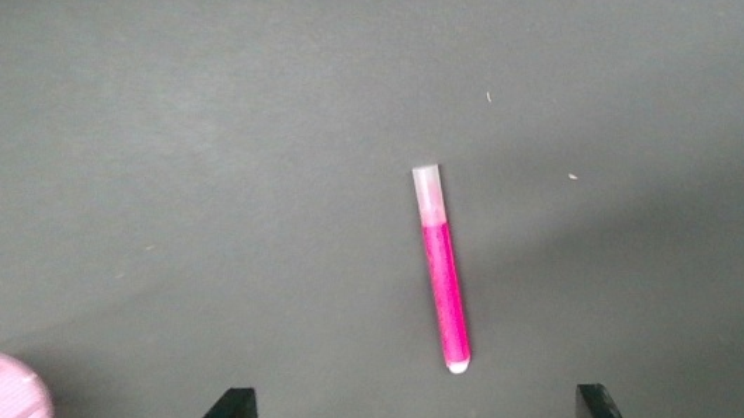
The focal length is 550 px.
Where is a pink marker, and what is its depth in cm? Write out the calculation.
Position in the image: (435, 227)
Edges: (425, 167), (460, 372)
Apparent size = sqrt((460 - 425)**2 + (372 - 167)**2) = 208 px
Real size ~ 13.6 cm
Distance from the camera = focal length * real size / apparent size = 550 * 13.6 / 208 = 36.0 cm
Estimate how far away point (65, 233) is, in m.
0.332
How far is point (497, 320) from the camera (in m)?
0.358
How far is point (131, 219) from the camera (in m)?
0.333
